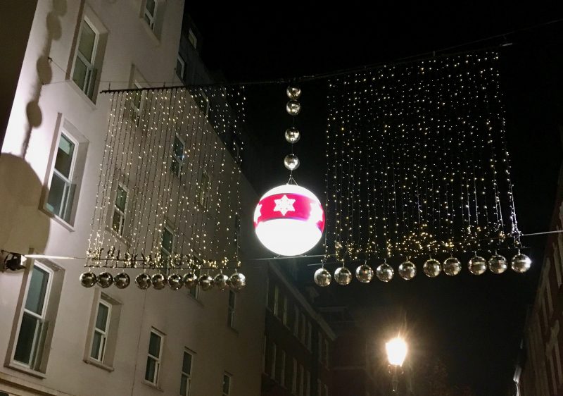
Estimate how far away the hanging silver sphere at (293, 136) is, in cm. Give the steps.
Endpoints: (292, 127), (292, 143)
Actual size ~ 26.3 cm
Apparent size = 143 - 127 = 16 px
Focal length ~ 610 px
Depth = focal length * actual size / apparent size = 610 * 26.3 / 16 = 1002.7 cm
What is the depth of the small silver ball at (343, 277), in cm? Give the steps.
Endpoints: (343, 266), (343, 285)
Actual size ~ 29.3 cm
Apparent size = 285 - 266 = 19 px
Depth = focal length * actual size / apparent size = 610 * 29.3 / 19 = 940.7 cm
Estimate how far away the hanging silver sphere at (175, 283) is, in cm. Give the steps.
Endpoints: (175, 274), (175, 290)
Actual size ~ 30.0 cm
Apparent size = 290 - 274 = 16 px
Depth = focal length * actual size / apparent size = 610 * 30.0 / 16 = 1143.8 cm
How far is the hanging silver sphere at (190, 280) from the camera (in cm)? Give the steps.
Endpoints: (190, 272), (190, 288)
Actual size ~ 29.9 cm
Apparent size = 288 - 272 = 16 px
Depth = focal length * actual size / apparent size = 610 * 29.9 / 16 = 1139.9 cm
